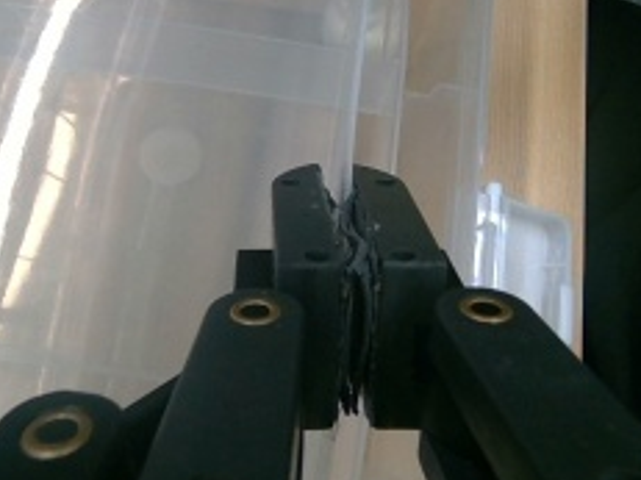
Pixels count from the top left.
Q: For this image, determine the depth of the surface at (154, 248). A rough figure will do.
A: Maybe 23 centimeters.
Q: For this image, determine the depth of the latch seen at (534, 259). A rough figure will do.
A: Maybe 21 centimeters.
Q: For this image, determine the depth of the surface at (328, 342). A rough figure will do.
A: Maybe 9 centimeters.
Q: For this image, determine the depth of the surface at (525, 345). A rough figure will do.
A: Maybe 7 centimeters.
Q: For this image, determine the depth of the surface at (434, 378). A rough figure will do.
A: Maybe 8 centimeters.
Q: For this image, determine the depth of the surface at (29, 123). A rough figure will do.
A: Maybe 24 centimeters.
